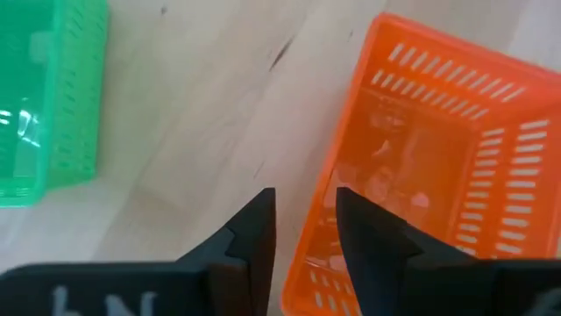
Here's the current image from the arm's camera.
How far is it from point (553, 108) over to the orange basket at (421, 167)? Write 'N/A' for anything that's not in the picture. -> Roughly 74 millimeters
